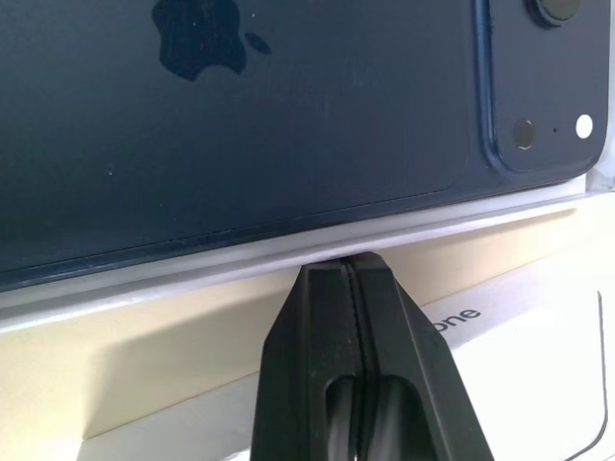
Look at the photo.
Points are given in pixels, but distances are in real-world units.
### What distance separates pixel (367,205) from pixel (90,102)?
Somewhere around 2.4 inches.

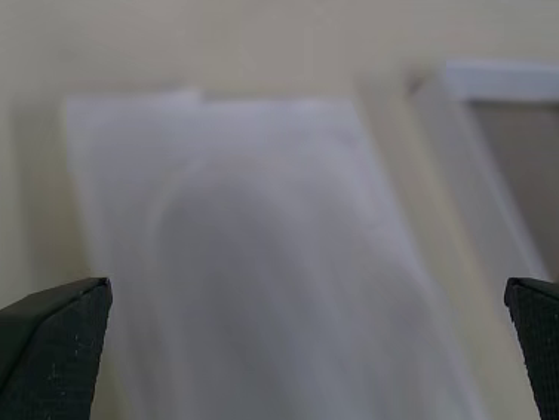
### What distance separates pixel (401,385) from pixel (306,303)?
Somewhere around 1.3 inches.

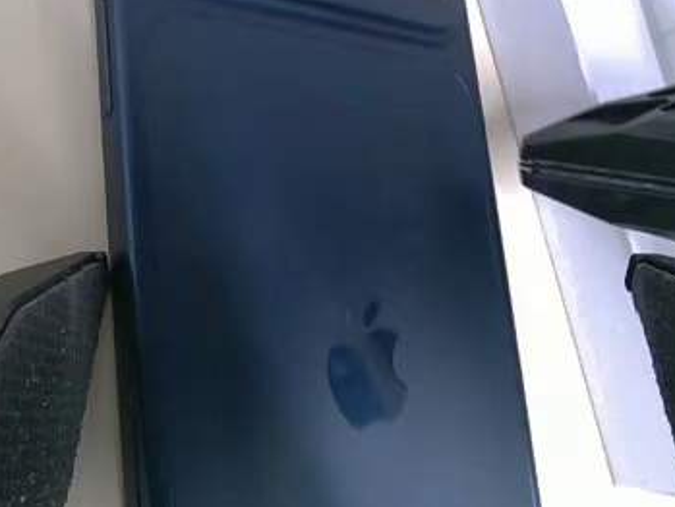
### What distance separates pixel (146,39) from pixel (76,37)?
Somewhere around 0.8 inches.

